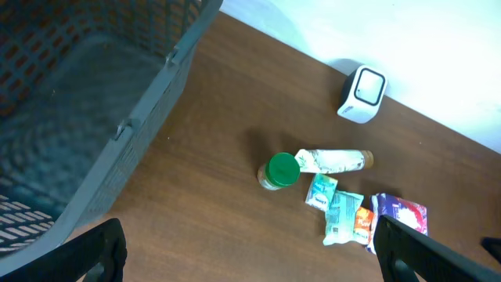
Q1. In a left-right flipped copy of this picture, which side would the green round lid located at (282, 167) be on relative to the white barcode scanner located at (364, 86), left or right?
A: left
B: right
A1. B

Q2. If the white barcode scanner located at (364, 86) and the green round lid located at (282, 167) were accidentally swapped, on which side of the white barcode scanner located at (364, 86) would the green round lid located at (282, 167) then be, left or right?
A: right
B: left
A2. A

Q3. When handing tools across in bottom-to-top image order, which of the white barcode scanner located at (364, 86) or the green packet located at (324, 183) passes over last?
A: the green packet
B: the white barcode scanner
A3. B

